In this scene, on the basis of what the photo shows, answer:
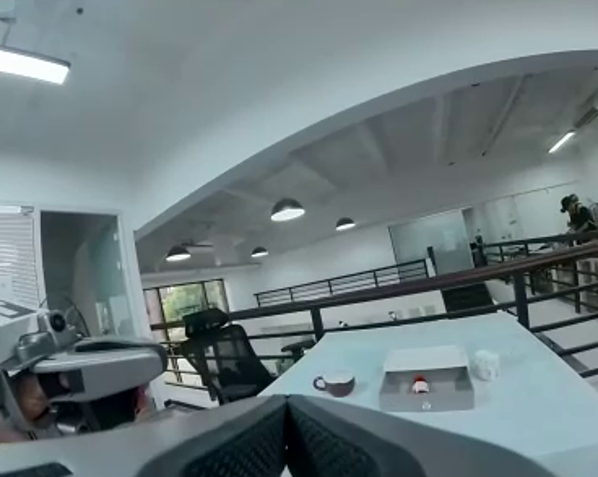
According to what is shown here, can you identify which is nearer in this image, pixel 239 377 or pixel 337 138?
pixel 239 377

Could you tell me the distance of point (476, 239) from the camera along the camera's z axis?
6005mm

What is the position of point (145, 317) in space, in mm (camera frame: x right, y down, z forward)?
(-1743, 860, 2382)

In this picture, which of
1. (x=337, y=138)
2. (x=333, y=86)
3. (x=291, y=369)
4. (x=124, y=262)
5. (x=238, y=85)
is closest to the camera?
(x=291, y=369)

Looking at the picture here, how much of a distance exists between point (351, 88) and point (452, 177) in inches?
239.72

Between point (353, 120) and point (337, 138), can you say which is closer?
point (353, 120)

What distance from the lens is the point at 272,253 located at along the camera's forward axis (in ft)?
25.867

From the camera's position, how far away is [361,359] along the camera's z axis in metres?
0.956

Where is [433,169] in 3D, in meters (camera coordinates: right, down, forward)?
(3.731, -1.991, 6.426)

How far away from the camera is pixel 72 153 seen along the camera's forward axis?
86.77 inches

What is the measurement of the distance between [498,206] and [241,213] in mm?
7021

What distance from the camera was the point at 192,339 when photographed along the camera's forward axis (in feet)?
4.724

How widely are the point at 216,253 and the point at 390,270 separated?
476.8 centimetres

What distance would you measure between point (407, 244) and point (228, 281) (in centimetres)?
583.8

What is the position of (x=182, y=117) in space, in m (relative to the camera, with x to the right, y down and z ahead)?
(-1.220, -1.331, 2.385)

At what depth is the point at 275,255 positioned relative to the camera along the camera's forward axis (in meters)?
7.836

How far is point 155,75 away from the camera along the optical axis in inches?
92.29

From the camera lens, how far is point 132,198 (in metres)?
2.709

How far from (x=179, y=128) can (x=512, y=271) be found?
10.081 feet

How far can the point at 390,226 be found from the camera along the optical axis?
6.979 metres

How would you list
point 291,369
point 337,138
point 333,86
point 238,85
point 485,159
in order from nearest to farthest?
point 291,369 → point 333,86 → point 238,85 → point 337,138 → point 485,159

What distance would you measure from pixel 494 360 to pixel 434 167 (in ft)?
23.300

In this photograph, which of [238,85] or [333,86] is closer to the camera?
[333,86]
